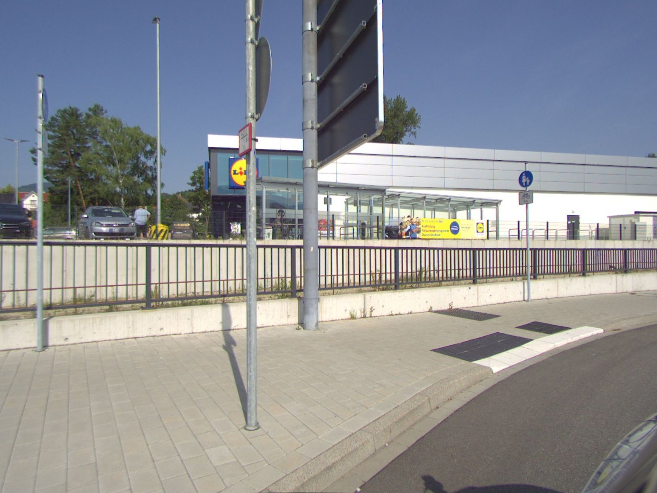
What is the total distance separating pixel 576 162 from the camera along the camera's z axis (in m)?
33.9

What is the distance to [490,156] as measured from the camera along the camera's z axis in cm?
3169

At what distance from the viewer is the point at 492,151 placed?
104 ft

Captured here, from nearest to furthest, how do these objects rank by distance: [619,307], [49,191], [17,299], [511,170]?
[619,307] → [17,299] → [511,170] → [49,191]

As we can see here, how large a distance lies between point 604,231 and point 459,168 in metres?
14.0

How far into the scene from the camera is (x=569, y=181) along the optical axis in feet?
111

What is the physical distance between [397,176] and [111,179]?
55.0 m

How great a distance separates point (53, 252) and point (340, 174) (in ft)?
63.7

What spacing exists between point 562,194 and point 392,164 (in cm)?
1470

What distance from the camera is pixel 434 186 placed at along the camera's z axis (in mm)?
30772

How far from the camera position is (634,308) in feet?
30.7

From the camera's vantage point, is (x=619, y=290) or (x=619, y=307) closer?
(x=619, y=307)

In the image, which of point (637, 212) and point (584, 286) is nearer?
point (584, 286)

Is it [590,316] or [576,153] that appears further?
[576,153]

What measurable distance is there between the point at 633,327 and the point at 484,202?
822 inches

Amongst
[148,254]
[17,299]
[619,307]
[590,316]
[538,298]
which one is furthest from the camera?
[17,299]

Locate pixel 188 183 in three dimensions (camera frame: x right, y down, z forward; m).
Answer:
(-26.92, -11.63, 76.41)

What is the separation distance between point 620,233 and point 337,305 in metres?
34.2

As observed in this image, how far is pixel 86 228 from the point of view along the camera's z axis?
43.1 ft

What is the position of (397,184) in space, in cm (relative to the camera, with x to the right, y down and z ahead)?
(494, -432, 2977)

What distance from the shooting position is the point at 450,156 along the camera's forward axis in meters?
30.9

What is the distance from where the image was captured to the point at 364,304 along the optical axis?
7.83 meters

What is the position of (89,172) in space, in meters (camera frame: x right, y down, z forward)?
(-40.53, -12.09, 66.60)
